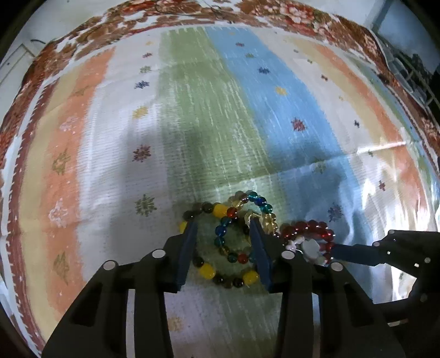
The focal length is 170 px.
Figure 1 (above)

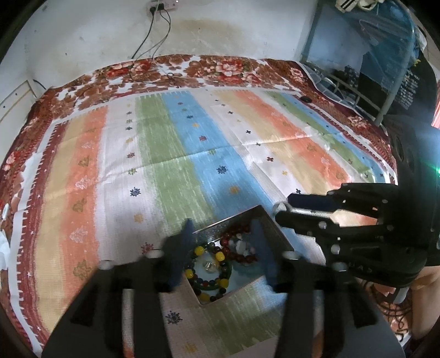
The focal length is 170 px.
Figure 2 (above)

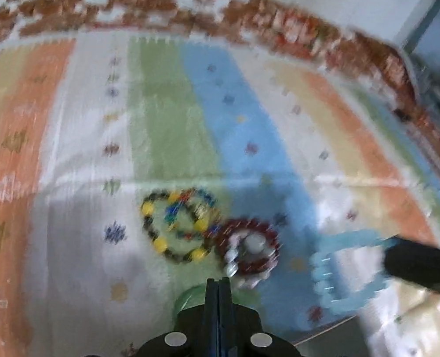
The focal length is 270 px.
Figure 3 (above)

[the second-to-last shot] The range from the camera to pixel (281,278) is 2.7in.
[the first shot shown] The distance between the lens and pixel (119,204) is 5.7in.
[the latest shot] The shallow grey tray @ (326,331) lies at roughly 6.9in from the camera.
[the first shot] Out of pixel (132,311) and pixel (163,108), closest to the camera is pixel (132,311).
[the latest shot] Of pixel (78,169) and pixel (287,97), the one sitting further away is pixel (287,97).
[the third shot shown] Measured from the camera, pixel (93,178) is 11.0in away.
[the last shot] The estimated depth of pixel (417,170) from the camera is 23.2in.
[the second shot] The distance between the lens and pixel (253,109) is 23.8in.
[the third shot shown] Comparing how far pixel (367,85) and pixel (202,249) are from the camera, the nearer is pixel (202,249).
